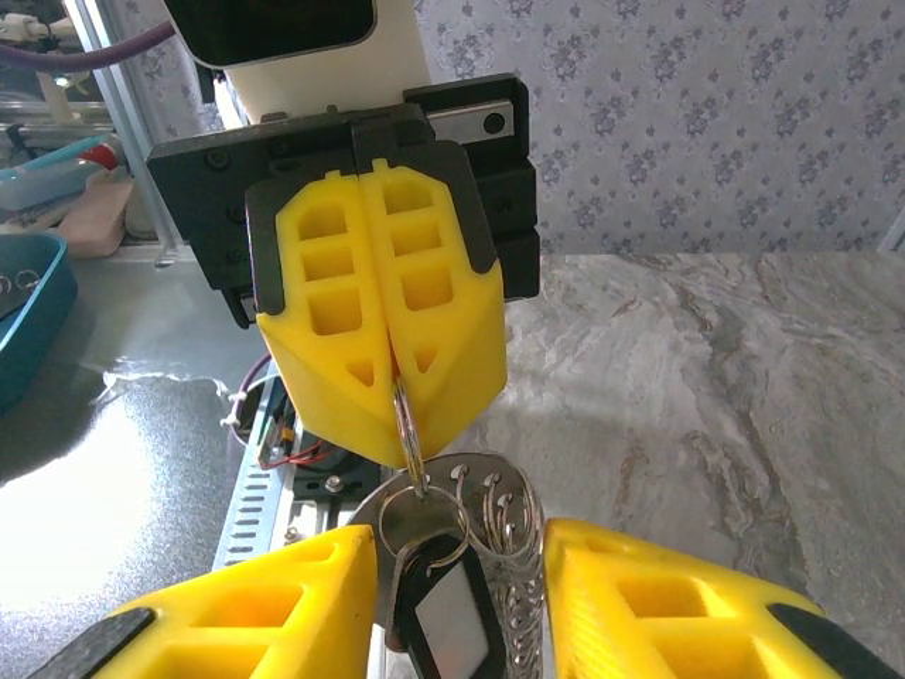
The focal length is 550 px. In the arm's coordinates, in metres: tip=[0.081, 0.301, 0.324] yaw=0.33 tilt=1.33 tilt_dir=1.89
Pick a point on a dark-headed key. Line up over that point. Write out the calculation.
Dark-headed key: pixel (441, 616)
Where the gripper would land: (457, 606)
Gap right in the image ≈ -0.003 m
Gap up in the image ≈ 0.000 m
Image right, in the arm's axes = (cos(yaw), sin(yaw)) = (cos(0.33), sin(0.33)) = (0.946, 0.324)
Image up, in the arm's axes = (-sin(yaw), cos(yaw)) = (-0.324, 0.946)
Move = gap right × image right + gap up × image up = -0.003 × (0.946, 0.324) + 0.000 × (-0.324, 0.946) = (-0.003, -0.001) m
Goal = tip + move = (0.081, 0.301) + (-0.003, -0.001) = (0.078, 0.300) m
Length of the move = √((-0.003)² + (-0.001)²) = 0.003 m
Lined up before the move (within 0.02 m)? 0.003 < 0.02, so yes
